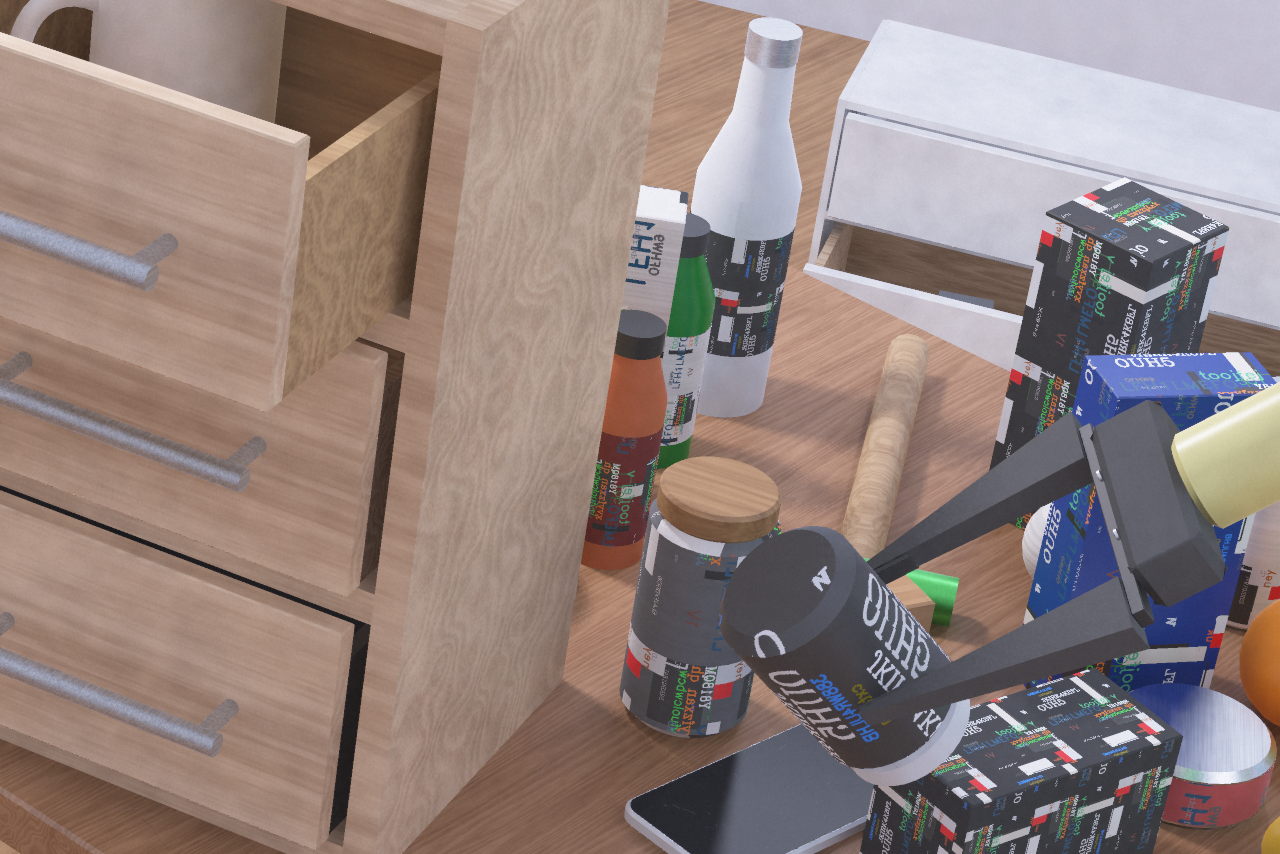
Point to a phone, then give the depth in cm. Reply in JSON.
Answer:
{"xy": [757, 802], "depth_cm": 175.3}

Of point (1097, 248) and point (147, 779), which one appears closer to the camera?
point (147, 779)

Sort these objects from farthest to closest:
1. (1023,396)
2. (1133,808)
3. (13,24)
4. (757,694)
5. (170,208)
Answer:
(1023,396) > (757,694) > (1133,808) > (13,24) > (170,208)

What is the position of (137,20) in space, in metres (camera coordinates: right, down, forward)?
(-0.212, -0.171, 1.535)

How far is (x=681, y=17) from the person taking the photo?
4.46 m

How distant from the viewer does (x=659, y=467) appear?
6.665 feet

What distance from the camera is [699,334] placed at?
1997mm

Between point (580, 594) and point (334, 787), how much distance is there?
0.948 ft

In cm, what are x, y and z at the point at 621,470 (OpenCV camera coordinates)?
(-1.0, 2.3, 190.1)

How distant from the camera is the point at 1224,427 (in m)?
1.44

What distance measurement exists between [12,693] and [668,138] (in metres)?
2.52

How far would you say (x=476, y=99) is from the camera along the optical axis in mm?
1472

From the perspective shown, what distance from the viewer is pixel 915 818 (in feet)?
5.55

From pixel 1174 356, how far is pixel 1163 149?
48.70 inches

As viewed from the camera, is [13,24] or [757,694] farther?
[757,694]

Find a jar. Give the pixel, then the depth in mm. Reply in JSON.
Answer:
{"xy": [686, 593], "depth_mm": 1759}

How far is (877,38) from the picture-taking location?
123.99 inches

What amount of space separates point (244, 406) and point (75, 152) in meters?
0.18

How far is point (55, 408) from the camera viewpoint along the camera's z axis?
5.140 ft
